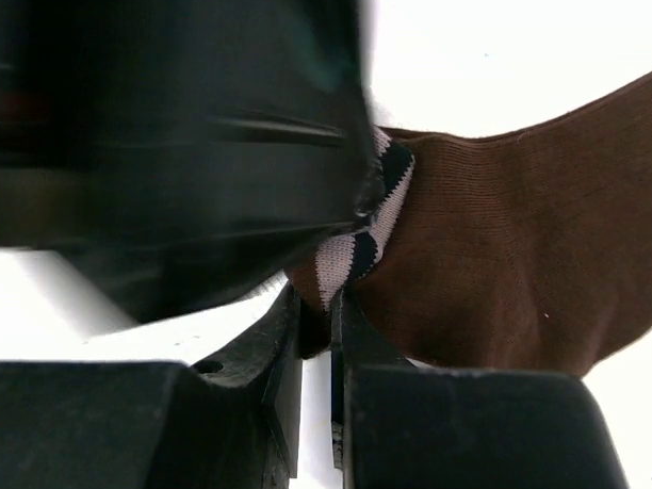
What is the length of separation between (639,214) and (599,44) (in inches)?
2.49

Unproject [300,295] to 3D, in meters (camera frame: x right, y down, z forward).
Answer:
(-0.007, 0.015, 0.126)

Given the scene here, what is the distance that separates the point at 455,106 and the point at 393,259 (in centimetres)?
6.1

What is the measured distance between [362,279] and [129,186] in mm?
99

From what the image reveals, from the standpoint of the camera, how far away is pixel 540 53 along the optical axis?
14.9 centimetres

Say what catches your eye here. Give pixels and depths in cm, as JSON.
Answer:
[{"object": "striped cuff", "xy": [358, 247], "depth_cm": 13.4}]

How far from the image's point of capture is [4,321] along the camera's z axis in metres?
0.172

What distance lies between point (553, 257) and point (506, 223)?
0.020 meters

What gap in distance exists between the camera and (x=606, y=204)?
143mm

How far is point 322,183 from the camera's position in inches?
3.71

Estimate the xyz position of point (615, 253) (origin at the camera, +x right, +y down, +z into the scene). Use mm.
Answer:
(101, 3, 142)

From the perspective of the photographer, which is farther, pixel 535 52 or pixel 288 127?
pixel 535 52

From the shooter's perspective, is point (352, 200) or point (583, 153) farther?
point (583, 153)

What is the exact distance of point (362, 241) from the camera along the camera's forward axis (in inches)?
5.29

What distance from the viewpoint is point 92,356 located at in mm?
168

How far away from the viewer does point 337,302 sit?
0.392ft

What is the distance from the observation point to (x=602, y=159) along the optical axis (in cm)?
14.3

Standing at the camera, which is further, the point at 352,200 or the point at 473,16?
the point at 473,16
